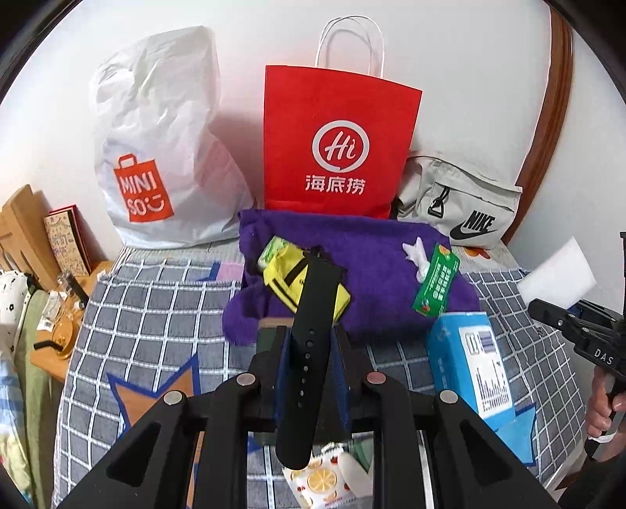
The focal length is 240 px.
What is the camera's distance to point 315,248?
0.346 metres

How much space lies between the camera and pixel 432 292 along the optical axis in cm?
33.1

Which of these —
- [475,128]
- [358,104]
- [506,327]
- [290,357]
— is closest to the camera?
[290,357]

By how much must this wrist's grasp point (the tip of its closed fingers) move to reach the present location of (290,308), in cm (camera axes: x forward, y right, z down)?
(17.1, -2.3, 1.2)

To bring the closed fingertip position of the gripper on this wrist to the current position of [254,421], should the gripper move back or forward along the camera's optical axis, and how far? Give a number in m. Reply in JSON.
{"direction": "back", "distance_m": 0.064}

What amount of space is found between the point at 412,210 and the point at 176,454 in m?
0.489

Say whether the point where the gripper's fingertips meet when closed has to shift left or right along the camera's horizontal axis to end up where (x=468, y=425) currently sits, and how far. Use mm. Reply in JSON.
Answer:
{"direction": "right", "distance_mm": 50}

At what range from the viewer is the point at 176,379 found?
0.726 feet

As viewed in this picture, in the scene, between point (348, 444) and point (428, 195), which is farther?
point (428, 195)

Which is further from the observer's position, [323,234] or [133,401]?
[323,234]

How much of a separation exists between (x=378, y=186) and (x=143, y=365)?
1.407 feet

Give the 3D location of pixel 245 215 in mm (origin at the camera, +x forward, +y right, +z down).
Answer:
(346, -95, -85)

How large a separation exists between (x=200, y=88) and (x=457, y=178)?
1.429 feet

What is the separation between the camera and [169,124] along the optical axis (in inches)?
7.82

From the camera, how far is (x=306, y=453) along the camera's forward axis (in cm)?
9.4

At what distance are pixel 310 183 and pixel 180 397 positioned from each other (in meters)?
0.352

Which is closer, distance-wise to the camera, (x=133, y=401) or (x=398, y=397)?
(x=398, y=397)

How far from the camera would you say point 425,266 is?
0.348 meters

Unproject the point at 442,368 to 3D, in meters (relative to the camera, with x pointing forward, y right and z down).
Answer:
(0.236, 0.158, 0.114)

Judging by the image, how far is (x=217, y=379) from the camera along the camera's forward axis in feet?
0.756

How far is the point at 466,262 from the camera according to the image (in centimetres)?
42.2

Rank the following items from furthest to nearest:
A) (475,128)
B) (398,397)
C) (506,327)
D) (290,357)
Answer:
(475,128) > (506,327) > (290,357) > (398,397)

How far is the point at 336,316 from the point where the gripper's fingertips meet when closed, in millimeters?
155

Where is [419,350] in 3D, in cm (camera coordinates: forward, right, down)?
(28.1, 14.6, 10.3)

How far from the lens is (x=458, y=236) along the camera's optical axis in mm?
423

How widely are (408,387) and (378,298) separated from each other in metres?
0.132

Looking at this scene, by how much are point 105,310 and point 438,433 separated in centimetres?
38.9
